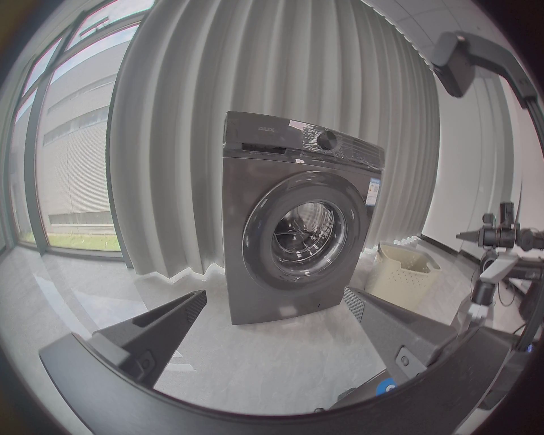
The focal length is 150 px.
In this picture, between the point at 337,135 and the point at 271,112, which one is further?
the point at 271,112

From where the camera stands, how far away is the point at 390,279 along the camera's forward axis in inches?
23.93

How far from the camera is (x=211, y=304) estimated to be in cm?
69.3

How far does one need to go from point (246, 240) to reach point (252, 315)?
1.329 ft

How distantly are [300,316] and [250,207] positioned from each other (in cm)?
63.6

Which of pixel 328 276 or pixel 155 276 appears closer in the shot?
pixel 328 276

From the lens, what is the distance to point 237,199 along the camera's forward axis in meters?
0.40

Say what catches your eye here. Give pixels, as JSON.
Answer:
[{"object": "tall window", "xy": [74, 170]}]

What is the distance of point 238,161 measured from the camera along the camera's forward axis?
1.200 ft

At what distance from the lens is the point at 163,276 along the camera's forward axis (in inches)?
31.72

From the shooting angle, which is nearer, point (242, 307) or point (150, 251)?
point (242, 307)

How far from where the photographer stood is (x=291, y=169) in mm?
404

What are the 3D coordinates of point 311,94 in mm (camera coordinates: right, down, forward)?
(245, -745, 712)

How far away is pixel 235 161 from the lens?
0.36m

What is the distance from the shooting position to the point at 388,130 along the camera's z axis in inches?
35.94

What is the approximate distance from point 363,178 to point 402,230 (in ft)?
5.29

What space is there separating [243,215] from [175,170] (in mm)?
549

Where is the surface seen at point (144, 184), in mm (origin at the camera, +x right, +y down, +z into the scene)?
(-654, -167, 604)
